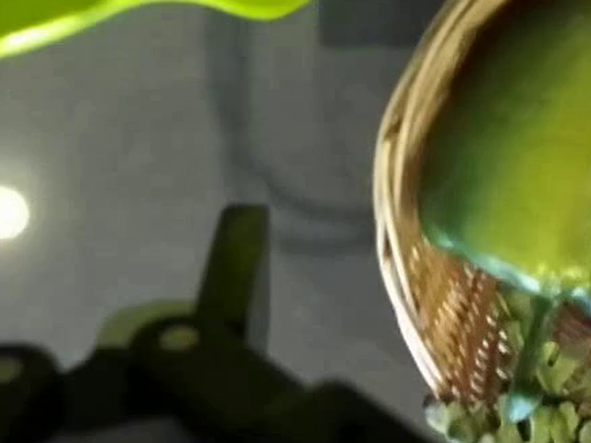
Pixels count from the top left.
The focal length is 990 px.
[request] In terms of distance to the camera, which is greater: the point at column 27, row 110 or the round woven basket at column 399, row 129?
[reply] The point at column 27, row 110
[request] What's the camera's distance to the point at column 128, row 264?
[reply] 0.32 m
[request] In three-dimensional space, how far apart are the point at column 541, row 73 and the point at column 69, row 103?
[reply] 0.14 m
